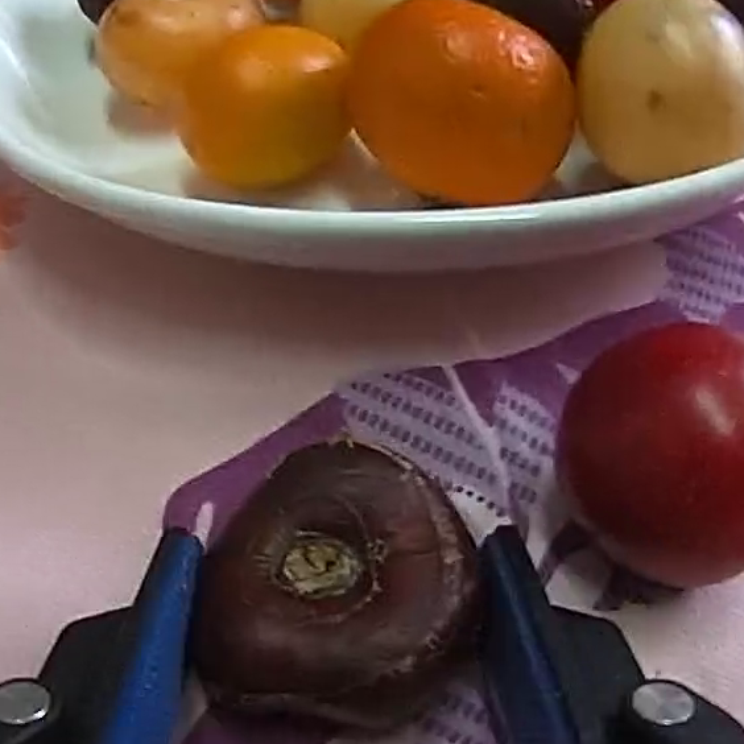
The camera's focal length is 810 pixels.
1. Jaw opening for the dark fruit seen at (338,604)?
~4.0 centimetres.
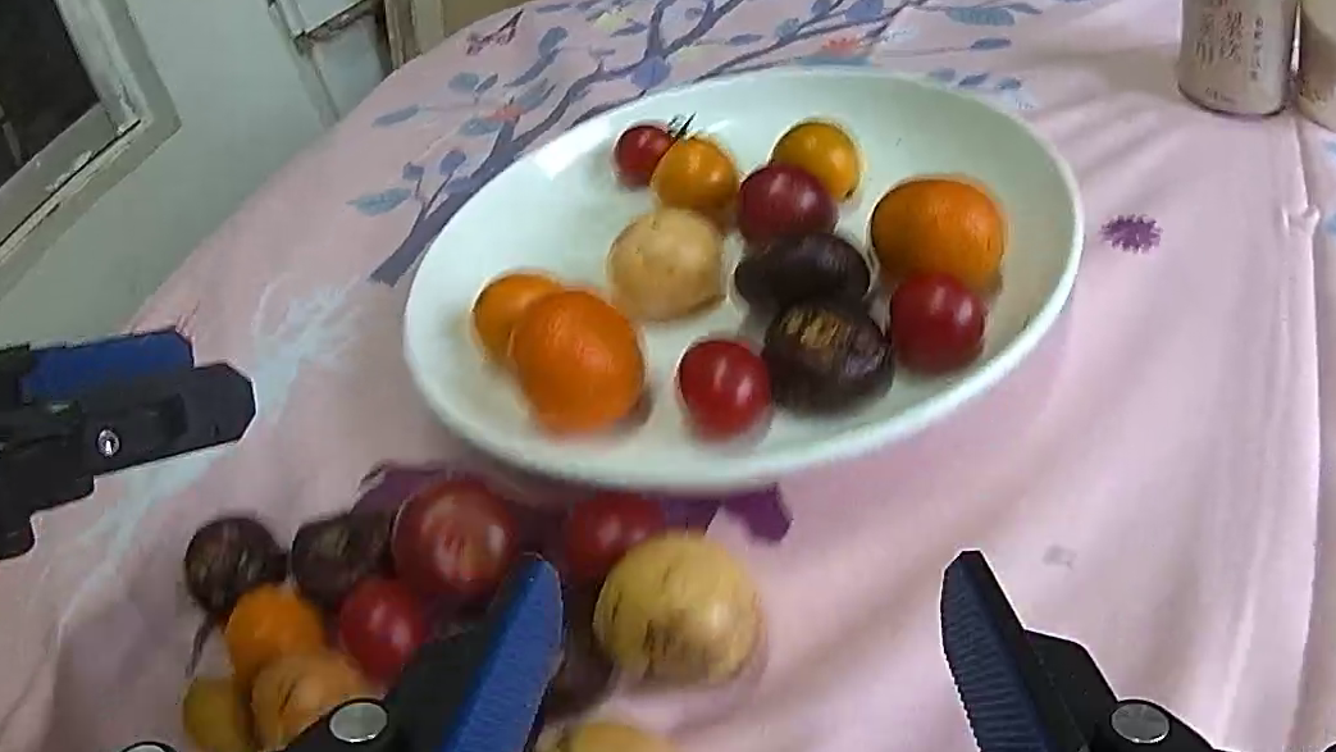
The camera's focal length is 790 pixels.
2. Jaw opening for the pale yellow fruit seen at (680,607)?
~4.2 centimetres.
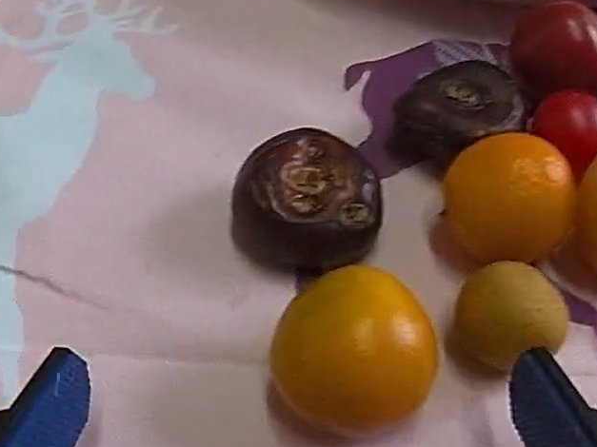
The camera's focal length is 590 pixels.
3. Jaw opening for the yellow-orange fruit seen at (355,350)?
~3.7 centimetres.
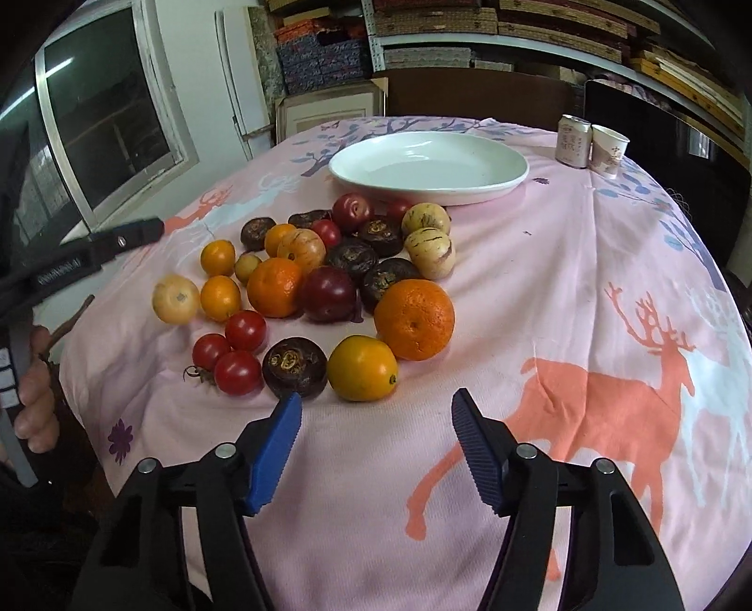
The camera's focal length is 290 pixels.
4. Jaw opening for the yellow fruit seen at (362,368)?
~3.8 centimetres.
